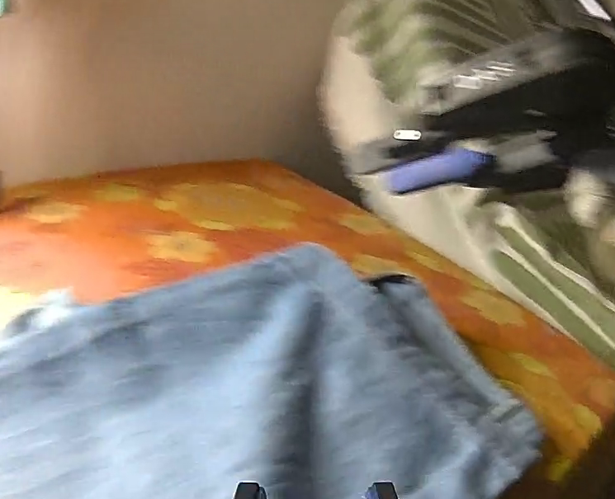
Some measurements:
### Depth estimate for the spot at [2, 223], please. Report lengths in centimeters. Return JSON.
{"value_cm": 50.9}

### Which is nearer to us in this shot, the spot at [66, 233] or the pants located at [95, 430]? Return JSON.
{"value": "pants located at [95, 430]"}

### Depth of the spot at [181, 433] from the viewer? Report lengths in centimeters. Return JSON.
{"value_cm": 24.6}

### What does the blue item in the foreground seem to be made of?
It seems to be made of denim or a similar woven fabric.

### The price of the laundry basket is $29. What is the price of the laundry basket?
$29

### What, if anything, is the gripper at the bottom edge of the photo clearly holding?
It does not clearly appear to be holding anything, as only its tips are visible in front of the fabric.

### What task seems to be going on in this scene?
It looks like a garment is being handled or folded on a flat surface.

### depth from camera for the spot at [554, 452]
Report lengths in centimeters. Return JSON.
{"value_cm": 31.5}

